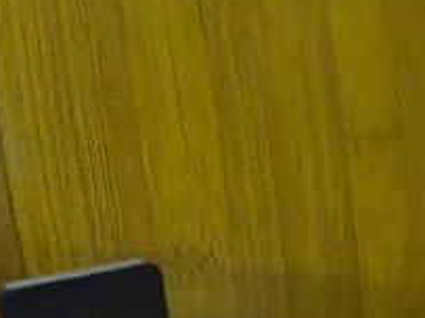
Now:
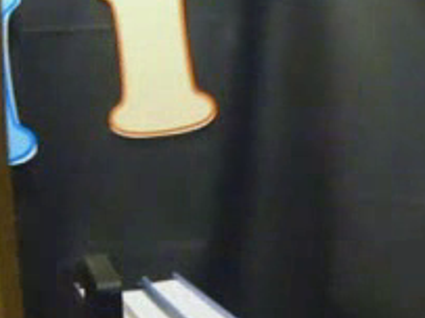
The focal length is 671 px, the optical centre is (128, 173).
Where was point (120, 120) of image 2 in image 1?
out of view
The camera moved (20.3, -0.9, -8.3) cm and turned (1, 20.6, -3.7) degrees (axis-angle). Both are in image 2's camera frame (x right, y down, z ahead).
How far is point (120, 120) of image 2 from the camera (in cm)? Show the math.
Same point in image 1: out of view, so can't triangulate
Depth by eye ≈ 116.6 cm
